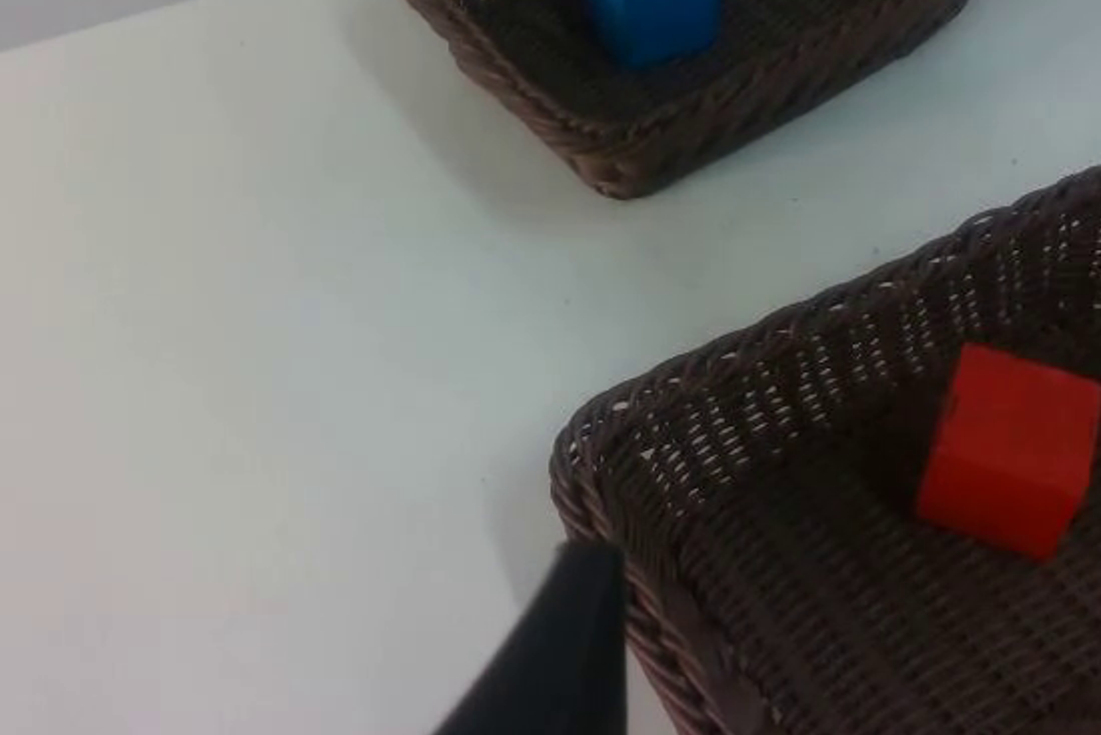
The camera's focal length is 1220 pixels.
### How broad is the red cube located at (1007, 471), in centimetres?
roughly 5.1 cm

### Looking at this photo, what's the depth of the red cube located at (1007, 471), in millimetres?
roughly 417 mm

